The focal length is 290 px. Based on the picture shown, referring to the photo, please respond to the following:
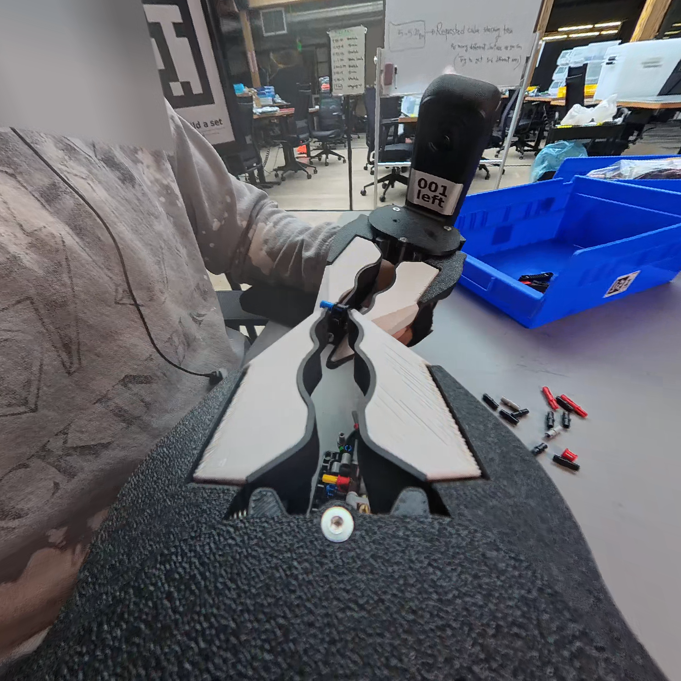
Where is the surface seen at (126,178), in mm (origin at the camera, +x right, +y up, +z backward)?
(-164, 124, -218)

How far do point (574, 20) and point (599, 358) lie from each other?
7515 mm

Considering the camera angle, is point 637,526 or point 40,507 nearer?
point 40,507

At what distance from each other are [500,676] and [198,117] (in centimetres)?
80.0

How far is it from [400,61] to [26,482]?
259.0 centimetres

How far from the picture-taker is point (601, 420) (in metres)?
0.245

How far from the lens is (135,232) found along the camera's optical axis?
0.212 m

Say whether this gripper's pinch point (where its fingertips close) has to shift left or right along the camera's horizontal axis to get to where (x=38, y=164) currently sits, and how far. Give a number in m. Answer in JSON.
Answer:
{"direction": "left", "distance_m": 0.173}

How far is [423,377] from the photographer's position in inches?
3.61

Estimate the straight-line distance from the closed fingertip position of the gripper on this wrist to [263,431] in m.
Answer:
0.090

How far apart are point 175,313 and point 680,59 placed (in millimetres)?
5074

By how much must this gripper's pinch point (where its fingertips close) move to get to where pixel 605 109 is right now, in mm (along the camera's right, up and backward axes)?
(1685, 1452, -1661)

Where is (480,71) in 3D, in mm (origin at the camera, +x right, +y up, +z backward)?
(890, 1715, -1821)

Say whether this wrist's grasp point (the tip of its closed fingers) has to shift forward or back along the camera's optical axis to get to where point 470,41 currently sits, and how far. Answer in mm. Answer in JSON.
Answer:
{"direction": "forward", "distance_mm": 1584}

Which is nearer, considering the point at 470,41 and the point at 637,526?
the point at 637,526

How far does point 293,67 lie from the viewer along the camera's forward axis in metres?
4.872

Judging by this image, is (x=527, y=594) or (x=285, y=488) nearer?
(x=527, y=594)

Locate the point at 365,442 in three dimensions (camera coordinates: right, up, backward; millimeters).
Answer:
(6, -25, -71)

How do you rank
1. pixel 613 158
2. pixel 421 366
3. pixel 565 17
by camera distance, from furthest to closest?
pixel 565 17 → pixel 613 158 → pixel 421 366

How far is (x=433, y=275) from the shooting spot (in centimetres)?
18.9

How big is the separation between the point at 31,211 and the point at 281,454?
0.202 meters

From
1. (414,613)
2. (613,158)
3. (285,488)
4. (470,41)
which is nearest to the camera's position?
(414,613)

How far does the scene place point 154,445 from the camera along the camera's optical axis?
201mm

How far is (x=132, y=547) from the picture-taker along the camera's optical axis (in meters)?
0.052

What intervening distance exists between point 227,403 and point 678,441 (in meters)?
0.342

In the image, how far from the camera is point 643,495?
20.0 cm

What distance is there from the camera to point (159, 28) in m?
0.484
